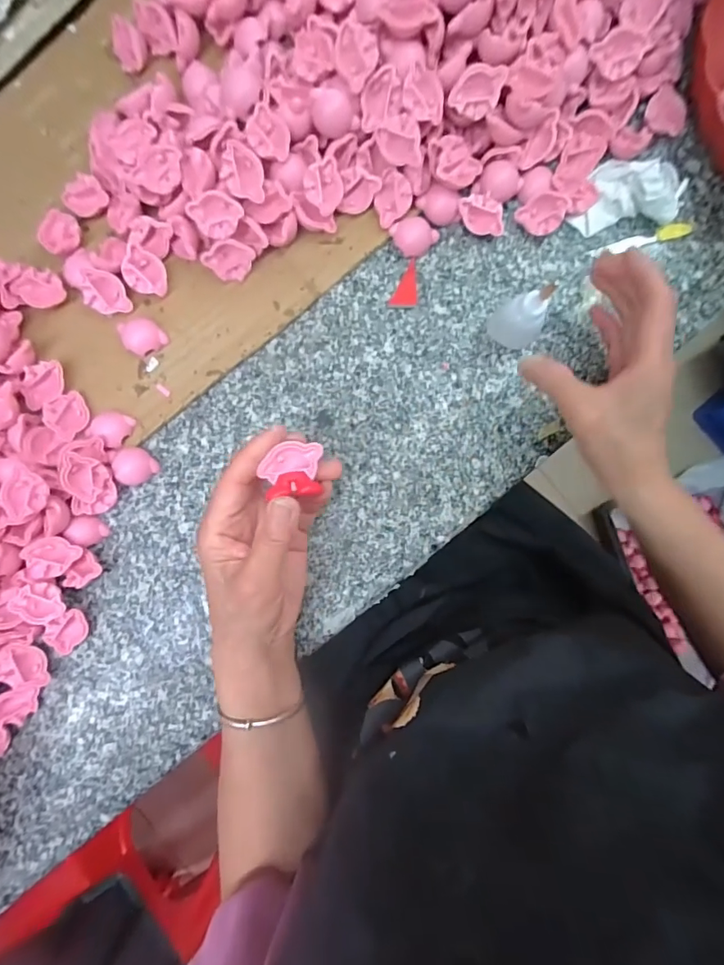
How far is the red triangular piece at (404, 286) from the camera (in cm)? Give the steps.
Opposite edges: (415, 260), (390, 307)
Physical size ~ 4.1 cm
Apparent size = sqrt((415 - 390)**2 + (307 - 260)**2) = 53 px
Focal length ~ 470 px
Distance from the camera = focal length * physical size / apparent size = 470 * 4.1 / 53 = 36.4 cm
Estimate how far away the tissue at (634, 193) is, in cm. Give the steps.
Opposite edges: (567, 221), (680, 202)
Physical size ~ 8.6 cm
Apparent size = sqrt((680 - 567)**2 + (221 - 202)**2) = 115 px
Distance from the camera = focal length * physical size / apparent size = 470 * 8.6 / 115 = 35.1 cm
